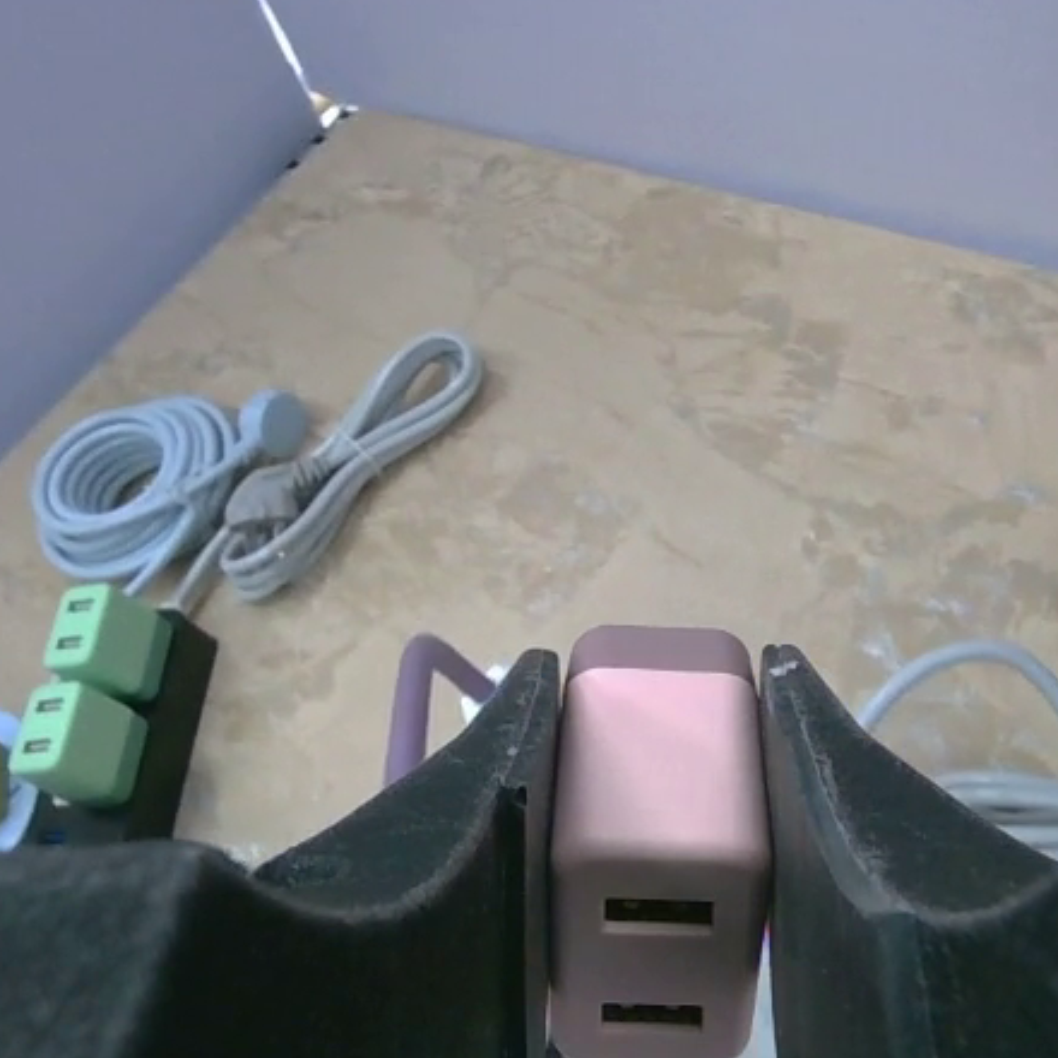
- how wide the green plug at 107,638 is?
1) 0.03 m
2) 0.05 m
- 2
